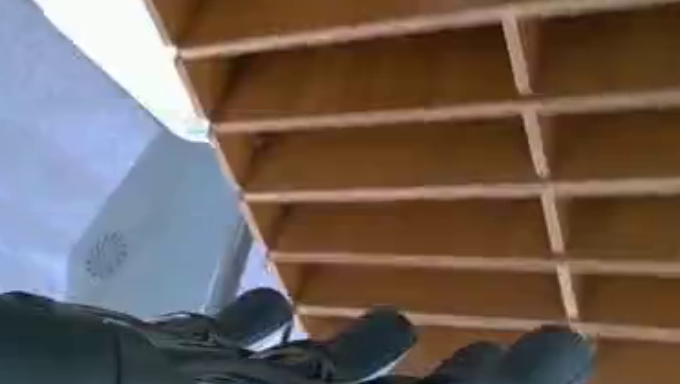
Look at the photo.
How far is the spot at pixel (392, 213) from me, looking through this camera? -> 26.0 cm
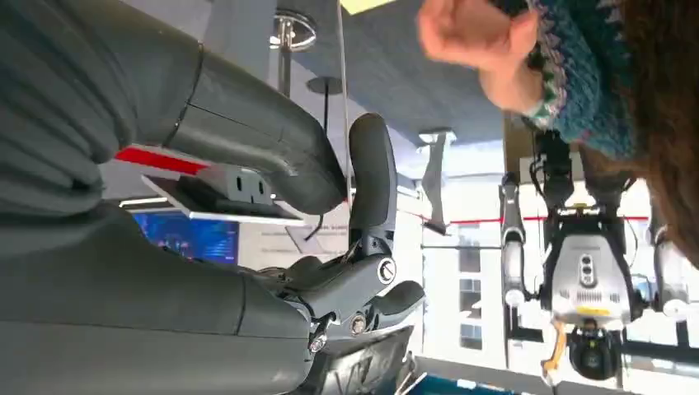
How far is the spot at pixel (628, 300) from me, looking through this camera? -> 133.3 cm
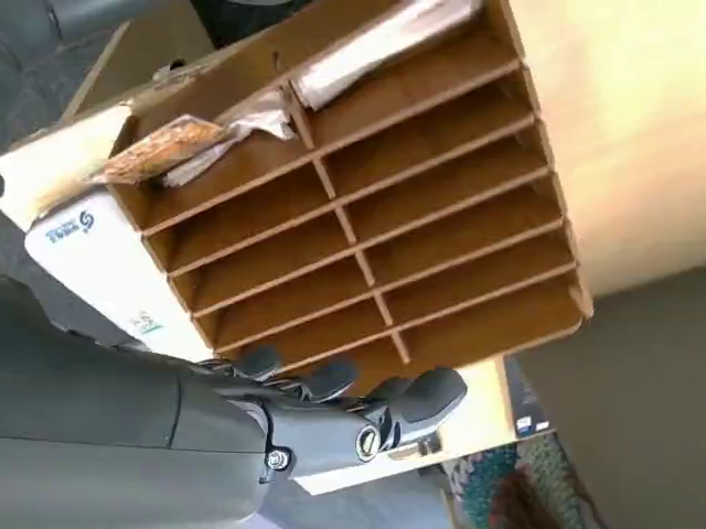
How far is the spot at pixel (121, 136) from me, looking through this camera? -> 26.8 cm
